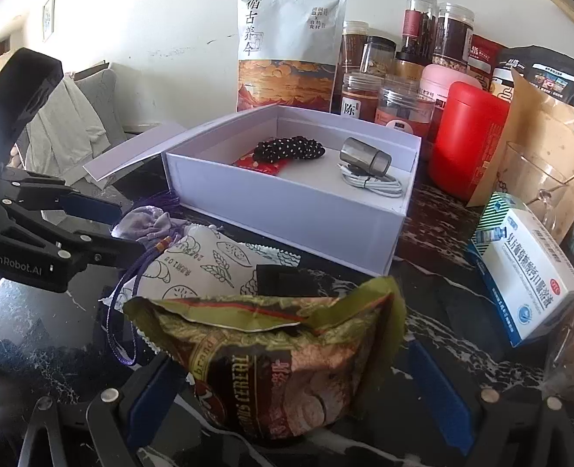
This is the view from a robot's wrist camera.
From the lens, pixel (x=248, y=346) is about 81 mm away.
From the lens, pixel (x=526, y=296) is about 137 mm away.
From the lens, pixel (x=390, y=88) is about 329 mm away.
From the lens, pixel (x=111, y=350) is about 140 mm away.
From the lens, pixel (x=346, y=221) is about 183 mm away.
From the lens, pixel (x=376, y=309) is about 88 mm away.
